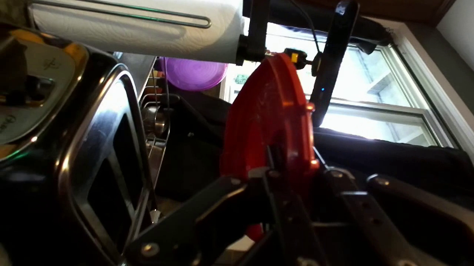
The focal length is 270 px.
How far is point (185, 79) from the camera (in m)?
0.707
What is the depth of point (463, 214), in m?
0.098
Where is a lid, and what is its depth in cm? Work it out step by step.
Location: (193, 75)
Edge pixels: (166, 72), (223, 78)
Size in the image = √((223 - 166)² + (78 - 72)²) = 57 px
Real size ≈ 14.8 cm
Depth = focal length · real size / size in the image = 270 · 14.8 / 57 = 70.1 cm
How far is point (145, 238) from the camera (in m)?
0.087
